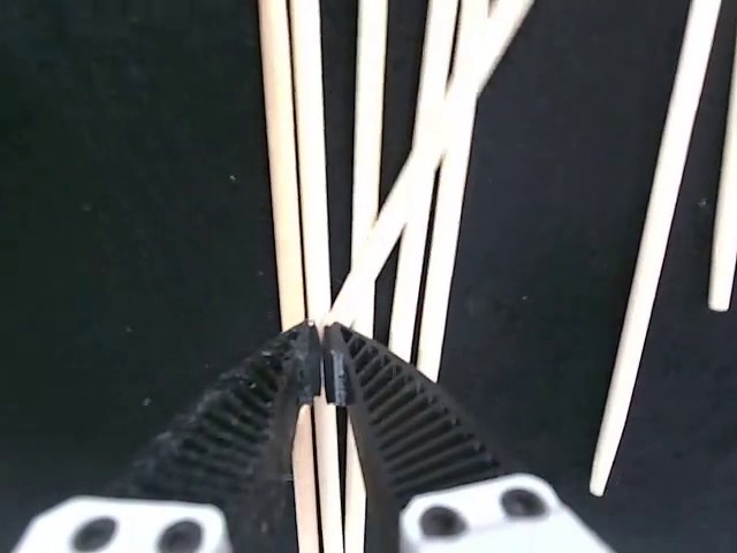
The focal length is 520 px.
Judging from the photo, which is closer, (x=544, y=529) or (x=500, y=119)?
(x=544, y=529)

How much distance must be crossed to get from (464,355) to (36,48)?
0.12 metres

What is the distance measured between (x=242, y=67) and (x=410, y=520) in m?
0.09

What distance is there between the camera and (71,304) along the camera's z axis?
12.6cm

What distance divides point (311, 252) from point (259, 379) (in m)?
0.03

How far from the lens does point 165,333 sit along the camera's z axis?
0.429 feet

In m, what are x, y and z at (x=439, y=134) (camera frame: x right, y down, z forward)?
(0.018, -0.031, 0.122)

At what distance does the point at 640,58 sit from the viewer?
0.403ft

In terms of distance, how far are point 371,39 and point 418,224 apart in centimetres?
4.3

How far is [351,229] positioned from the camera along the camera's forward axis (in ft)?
0.42

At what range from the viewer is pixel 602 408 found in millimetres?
151

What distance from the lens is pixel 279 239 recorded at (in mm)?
125

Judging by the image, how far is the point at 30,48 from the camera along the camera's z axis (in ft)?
0.36

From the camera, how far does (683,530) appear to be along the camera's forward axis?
16.9 cm

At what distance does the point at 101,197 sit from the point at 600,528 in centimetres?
17.2

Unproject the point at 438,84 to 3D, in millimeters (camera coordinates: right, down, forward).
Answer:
(17, -42, 119)

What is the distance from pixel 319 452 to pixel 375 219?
6.3 cm

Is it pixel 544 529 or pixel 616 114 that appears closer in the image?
pixel 544 529

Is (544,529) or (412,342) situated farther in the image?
(412,342)

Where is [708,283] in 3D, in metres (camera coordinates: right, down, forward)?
(0.094, 0.004, 0.142)

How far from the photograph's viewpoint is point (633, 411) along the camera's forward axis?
153 millimetres
